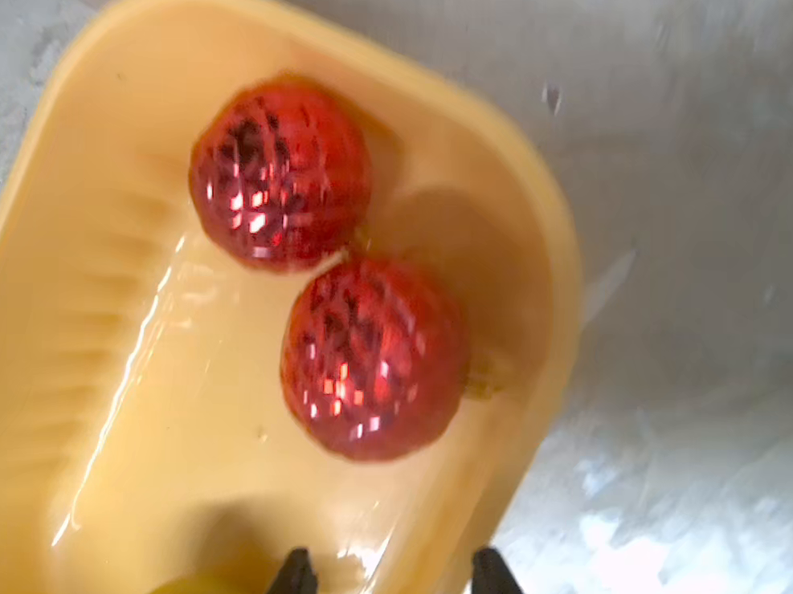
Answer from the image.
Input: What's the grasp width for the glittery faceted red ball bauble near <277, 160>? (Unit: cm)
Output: 5.0 cm
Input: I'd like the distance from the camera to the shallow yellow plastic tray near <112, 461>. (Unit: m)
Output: 0.223 m
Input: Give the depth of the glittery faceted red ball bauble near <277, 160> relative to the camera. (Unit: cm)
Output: 15.0 cm
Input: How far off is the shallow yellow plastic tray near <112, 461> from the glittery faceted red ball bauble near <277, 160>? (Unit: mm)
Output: 150 mm
